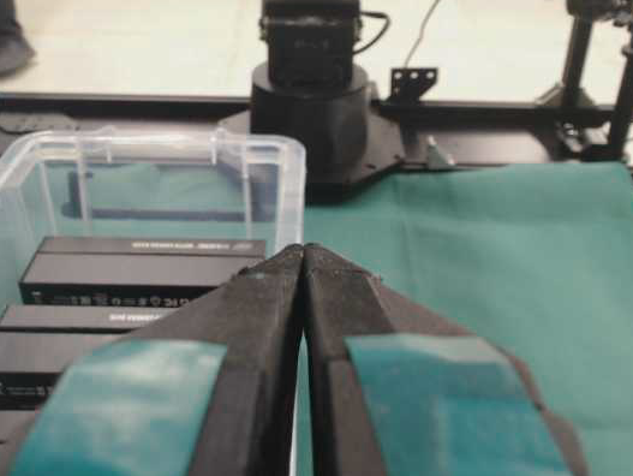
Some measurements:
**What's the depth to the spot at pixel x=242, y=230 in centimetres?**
Around 53.0 cm

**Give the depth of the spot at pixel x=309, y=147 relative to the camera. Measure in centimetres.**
Around 74.2 cm

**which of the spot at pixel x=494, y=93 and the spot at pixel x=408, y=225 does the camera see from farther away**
The spot at pixel x=494, y=93

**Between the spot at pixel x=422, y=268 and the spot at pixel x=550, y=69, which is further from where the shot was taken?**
The spot at pixel x=550, y=69

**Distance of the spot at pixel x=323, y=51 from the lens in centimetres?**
Around 72.0 cm

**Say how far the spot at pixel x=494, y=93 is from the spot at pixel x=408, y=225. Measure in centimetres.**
Around 204.3 cm

